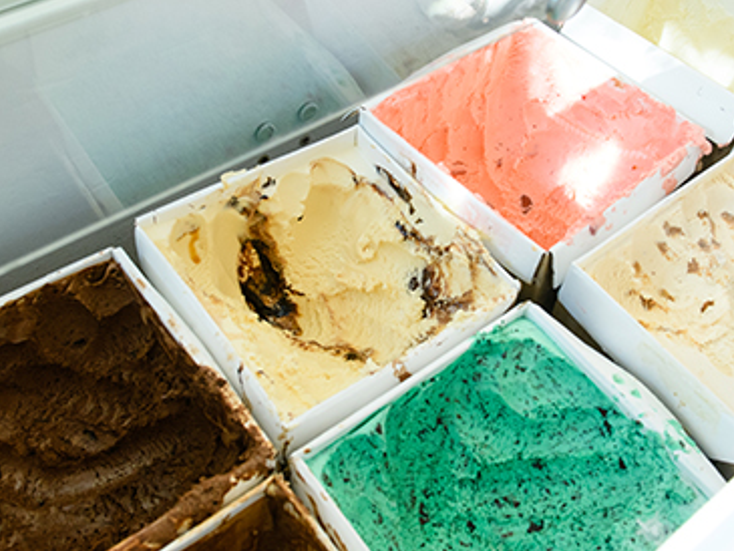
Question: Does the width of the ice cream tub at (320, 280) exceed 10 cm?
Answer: yes

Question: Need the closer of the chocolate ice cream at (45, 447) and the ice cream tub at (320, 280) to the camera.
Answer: The chocolate ice cream is closer to the camera.

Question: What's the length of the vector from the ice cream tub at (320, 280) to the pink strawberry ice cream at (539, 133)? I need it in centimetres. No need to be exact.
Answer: Around 26 cm.

